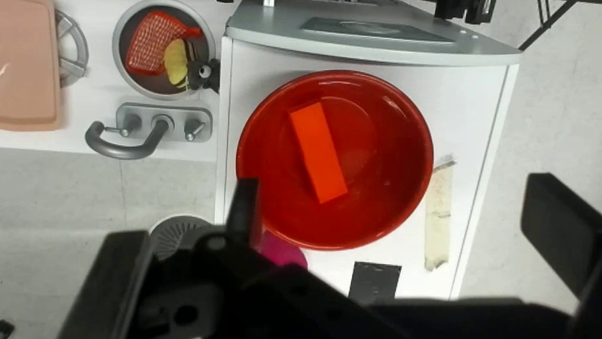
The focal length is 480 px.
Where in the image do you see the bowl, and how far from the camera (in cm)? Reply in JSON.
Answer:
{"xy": [383, 170], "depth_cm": 42.9}

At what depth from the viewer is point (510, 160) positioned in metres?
1.39

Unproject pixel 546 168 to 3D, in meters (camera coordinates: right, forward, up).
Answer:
(0.716, 1.406, 0.004)

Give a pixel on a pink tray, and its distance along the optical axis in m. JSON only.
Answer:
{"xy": [7, 57], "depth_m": 0.739}

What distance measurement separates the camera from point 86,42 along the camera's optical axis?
0.76 m

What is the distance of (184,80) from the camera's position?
77.9 centimetres

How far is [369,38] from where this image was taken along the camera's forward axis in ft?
1.27

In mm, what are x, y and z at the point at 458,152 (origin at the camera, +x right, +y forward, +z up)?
(145, 444, 16)

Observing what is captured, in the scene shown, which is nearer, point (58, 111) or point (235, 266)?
point (235, 266)

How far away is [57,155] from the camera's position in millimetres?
1316

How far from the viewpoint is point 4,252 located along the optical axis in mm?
1440

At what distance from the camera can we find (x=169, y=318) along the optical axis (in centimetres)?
11.2

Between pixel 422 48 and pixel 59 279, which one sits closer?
pixel 422 48

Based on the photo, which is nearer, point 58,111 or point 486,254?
point 58,111

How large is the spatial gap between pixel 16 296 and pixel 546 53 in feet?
5.53

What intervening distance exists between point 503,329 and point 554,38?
136.6cm

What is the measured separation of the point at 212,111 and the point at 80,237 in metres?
0.84

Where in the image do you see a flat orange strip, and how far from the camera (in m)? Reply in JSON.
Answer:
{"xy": [318, 153], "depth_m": 0.419}

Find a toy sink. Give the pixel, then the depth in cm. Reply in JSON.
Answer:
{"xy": [133, 76], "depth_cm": 78.1}

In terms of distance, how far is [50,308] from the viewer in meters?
1.53

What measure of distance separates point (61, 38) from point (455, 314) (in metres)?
0.80
